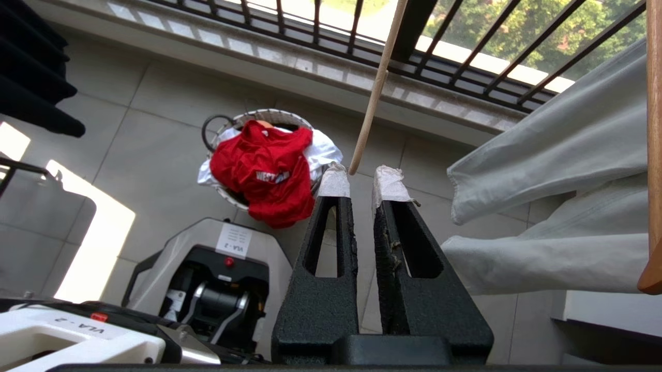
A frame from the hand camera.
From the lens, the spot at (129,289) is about 1.08 meters away.
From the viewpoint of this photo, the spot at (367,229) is 1.37 meters away.
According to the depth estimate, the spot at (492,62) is 1.07 meters from the camera.
